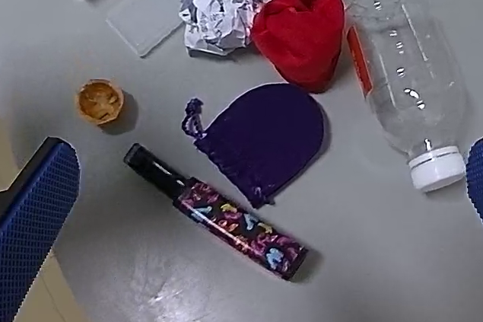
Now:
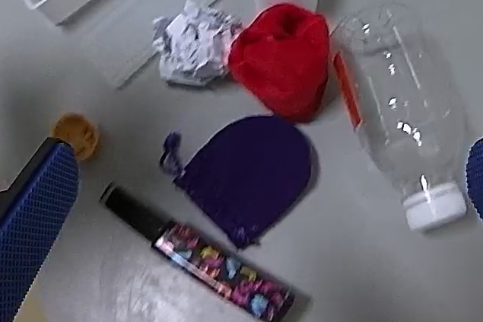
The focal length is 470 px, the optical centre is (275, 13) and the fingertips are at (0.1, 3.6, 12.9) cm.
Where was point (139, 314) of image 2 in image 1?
[157, 270]
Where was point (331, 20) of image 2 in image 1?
out of view
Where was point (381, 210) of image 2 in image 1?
[388, 172]
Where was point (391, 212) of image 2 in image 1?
[397, 173]
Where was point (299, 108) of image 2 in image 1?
[314, 77]
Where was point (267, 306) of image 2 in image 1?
[281, 259]
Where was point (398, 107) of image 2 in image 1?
[405, 76]
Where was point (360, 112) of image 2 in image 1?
[371, 80]
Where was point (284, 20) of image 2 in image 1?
out of view
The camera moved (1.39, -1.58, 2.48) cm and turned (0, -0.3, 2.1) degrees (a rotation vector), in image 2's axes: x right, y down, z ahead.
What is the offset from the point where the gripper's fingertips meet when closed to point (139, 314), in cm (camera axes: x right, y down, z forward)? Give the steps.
In image 1: (157, 270)
Lens distortion: too large to triangulate
Estimated depth ≈ 21.4 cm
Right of the camera ≈ -7.6 cm
Down from the camera ≈ 16.8 cm
Offset = (right, down, depth) − fingertips = (-7.6, 16.8, 21.4) − (0.1, 3.6, 12.9) = (-7.7, 13.2, 8.5) cm
Between the fingers? no
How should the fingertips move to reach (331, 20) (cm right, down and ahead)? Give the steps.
In image 1: out of view, so can't triangulate
Estimated depth ≈ 31.9 cm
Right of the camera = (x − centre x) × depth / focal length = (331 − 275) × 31.9 / 470 = 3.8 cm
Down from the camera = (y − centre y) × depth / focal length = (20 − 13) × 31.9 / 470 = 0.5 cm
Offset = (right, down, depth) − fingertips = (3.8, 0.5, 31.9) − (0.1, 3.6, 12.9) = (3.7, -3.1, 19.0) cm
Between the fingers? no
